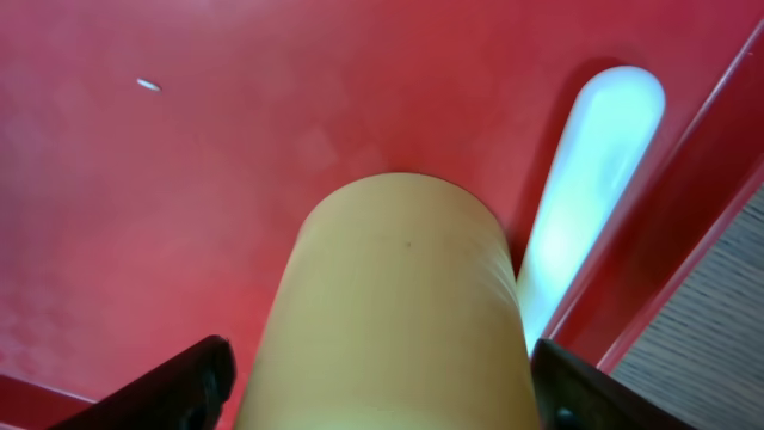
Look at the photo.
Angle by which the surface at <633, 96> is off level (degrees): 11
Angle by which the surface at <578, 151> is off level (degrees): 19
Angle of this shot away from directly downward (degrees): 25
